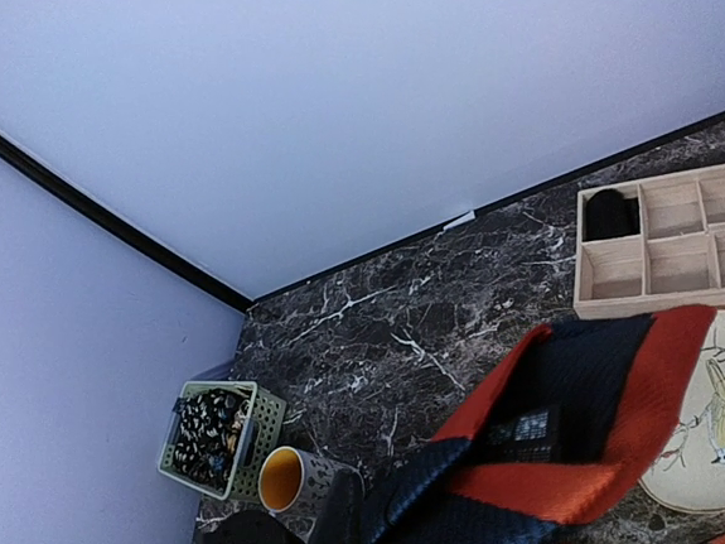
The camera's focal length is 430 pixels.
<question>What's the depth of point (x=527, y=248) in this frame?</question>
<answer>Estimated at 57.0 cm.</answer>
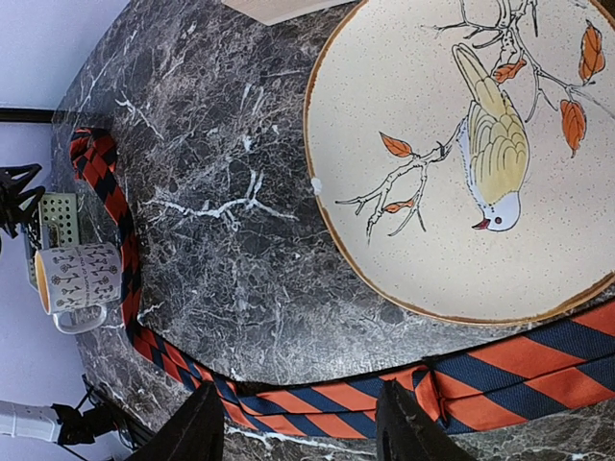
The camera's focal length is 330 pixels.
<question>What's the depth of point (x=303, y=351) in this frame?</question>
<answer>Estimated at 24.5 cm.</answer>
